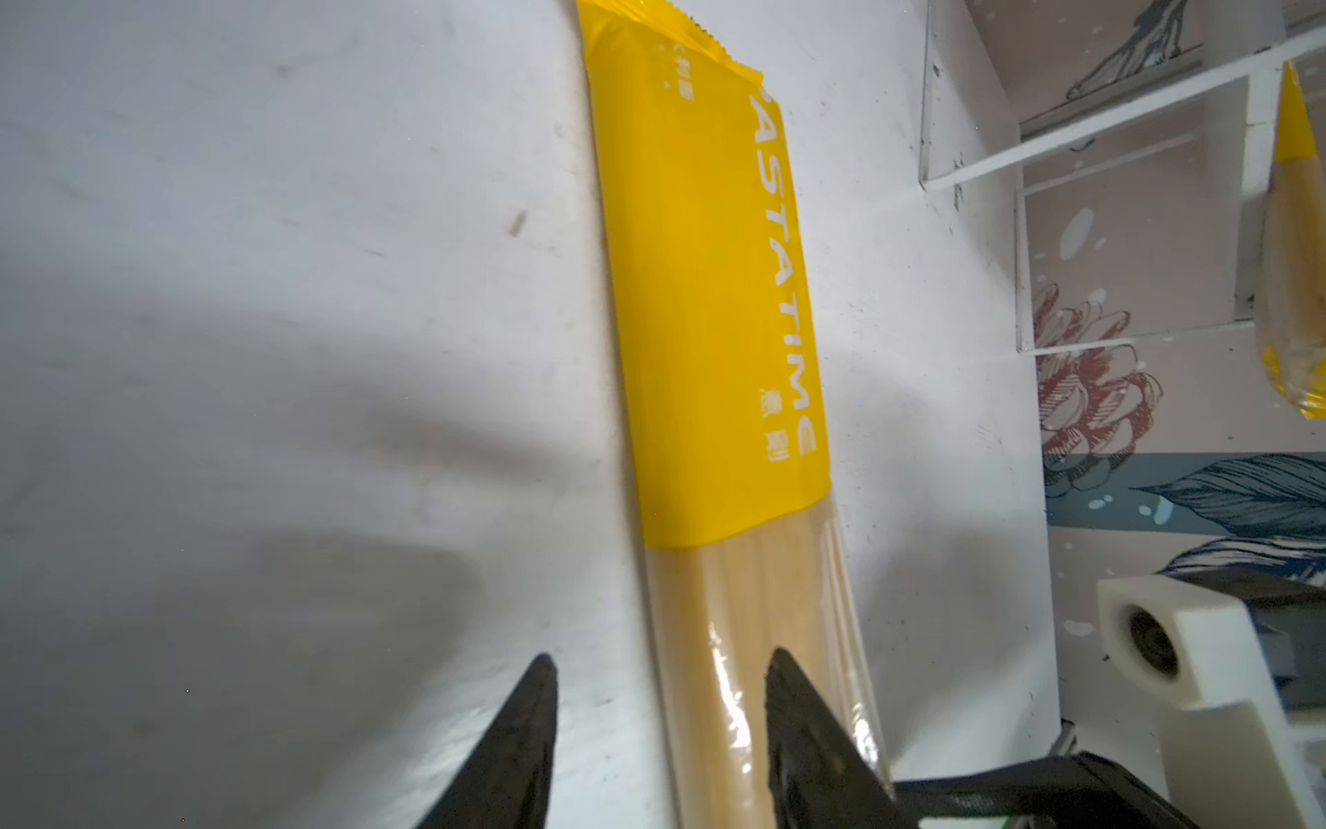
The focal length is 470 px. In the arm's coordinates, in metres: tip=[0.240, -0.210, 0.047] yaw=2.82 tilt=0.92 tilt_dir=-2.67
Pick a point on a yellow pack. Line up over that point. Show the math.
Yellow pack: at (715, 332)
Where the gripper would land: (557, 629)
Error right in the picture ~ 0.036 m
Error up in the picture ~ 0.076 m
Picture right, in the arm's axes = (cos(yaw), sin(yaw)) = (cos(2.82), sin(2.82)) = (-0.949, 0.316)
Picture up, in the arm's axes = (-sin(yaw), cos(yaw)) = (-0.316, -0.949)
Move = error right * picture right + error up * picture up = 0.036 * (-0.949, 0.316) + 0.076 * (-0.316, -0.949) = (-0.058, -0.061) m
New position = tip + move = (0.240, -0.210) + (-0.058, -0.061) = (0.182, -0.271) m
Length of the move = sqrt((-0.058)**2 + (-0.061)**2) = 0.084 m
Lined up to begin with (within 0.02 m)? 0.084 >= 0.02, so no
